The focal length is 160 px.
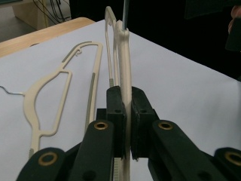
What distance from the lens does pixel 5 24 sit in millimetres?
1585

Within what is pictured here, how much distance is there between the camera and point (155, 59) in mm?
431

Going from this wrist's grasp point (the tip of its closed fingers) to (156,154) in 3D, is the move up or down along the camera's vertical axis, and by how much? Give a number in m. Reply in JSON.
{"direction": "down", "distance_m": 0.021}

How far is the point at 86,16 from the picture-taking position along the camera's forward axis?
4.197 ft

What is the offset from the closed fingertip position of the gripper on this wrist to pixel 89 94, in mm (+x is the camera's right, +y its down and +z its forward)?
(-60, 0, 193)

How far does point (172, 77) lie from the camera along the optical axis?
0.385m

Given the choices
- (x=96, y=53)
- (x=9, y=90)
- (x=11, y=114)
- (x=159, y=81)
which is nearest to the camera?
(x=11, y=114)

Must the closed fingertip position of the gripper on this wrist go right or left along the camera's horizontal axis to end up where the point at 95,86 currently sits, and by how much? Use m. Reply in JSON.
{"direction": "left", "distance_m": 0.051}

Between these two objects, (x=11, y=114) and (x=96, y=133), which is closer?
(x=96, y=133)

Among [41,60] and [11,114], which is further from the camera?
[41,60]

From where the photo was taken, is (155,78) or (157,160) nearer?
(157,160)

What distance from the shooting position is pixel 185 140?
0.213ft

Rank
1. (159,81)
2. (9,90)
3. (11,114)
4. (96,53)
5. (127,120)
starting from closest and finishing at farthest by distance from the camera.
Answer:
1. (127,120)
2. (11,114)
3. (9,90)
4. (159,81)
5. (96,53)

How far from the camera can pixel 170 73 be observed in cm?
39.7

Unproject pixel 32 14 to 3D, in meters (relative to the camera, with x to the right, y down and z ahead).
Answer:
(-0.861, -0.738, 1.515)

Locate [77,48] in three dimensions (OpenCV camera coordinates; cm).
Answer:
(-11.0, -10.6, 40.6)

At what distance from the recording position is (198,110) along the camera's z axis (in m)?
0.326

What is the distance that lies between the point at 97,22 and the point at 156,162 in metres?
0.528

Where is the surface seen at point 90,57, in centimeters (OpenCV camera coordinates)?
(-7.3, -8.0, 39.4)

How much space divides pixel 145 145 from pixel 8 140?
0.738 ft

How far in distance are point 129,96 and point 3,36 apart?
179.9 cm

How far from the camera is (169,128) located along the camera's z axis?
2.86 inches

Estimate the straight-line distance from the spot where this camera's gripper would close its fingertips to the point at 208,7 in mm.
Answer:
141

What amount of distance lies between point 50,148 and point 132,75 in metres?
0.320

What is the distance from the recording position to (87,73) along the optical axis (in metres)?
0.351

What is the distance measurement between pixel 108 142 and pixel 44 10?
1677 mm

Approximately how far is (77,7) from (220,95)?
4.145 ft
